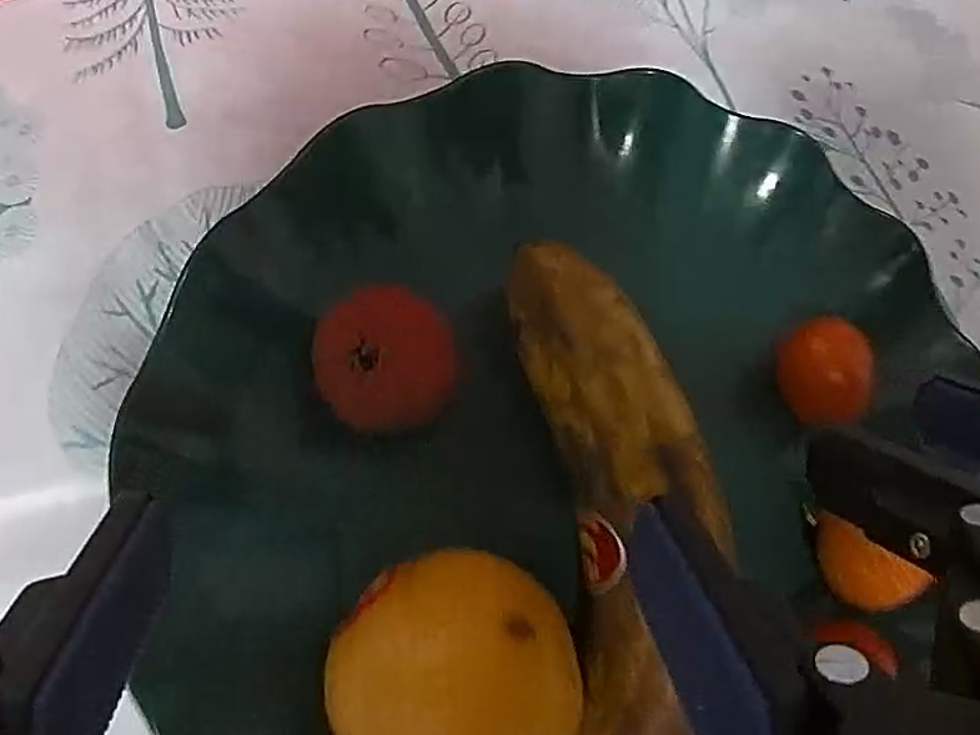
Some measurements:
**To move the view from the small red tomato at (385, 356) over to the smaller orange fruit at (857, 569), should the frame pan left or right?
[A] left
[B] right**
B

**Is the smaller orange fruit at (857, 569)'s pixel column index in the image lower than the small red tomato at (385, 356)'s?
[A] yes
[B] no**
B

